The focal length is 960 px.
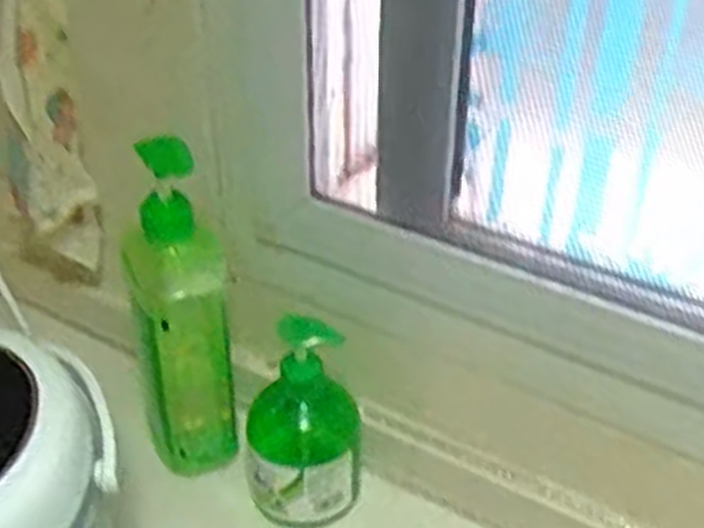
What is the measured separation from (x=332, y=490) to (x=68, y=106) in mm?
359

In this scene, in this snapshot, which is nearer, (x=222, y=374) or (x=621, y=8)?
(x=621, y=8)

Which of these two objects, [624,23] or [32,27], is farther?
[32,27]

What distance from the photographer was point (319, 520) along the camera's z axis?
0.710 meters

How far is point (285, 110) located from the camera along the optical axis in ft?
2.358

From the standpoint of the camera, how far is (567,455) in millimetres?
688

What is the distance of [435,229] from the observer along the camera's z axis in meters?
0.653

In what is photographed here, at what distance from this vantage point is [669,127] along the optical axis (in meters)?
0.529

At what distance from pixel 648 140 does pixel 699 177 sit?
0.114 feet

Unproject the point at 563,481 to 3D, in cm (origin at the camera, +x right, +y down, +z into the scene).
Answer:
(15.4, 15.8, 69.5)

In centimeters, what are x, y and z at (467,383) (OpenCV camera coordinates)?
(8.4, 8.7, 69.5)

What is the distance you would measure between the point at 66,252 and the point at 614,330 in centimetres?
45.6

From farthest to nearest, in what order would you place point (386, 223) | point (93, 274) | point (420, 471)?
point (93, 274) > point (420, 471) > point (386, 223)

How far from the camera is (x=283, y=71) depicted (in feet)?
2.311

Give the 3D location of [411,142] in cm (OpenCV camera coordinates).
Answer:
(3.9, -8.0, 62.9)

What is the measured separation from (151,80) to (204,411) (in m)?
0.259

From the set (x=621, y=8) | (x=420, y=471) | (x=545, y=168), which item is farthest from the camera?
(x=420, y=471)

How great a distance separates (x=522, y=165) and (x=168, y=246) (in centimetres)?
24.5

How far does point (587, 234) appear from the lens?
595 millimetres

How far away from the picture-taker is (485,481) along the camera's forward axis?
2.351 ft

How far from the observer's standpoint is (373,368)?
2.363ft

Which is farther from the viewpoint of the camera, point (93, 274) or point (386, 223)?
point (93, 274)

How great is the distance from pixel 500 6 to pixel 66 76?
36.4 centimetres
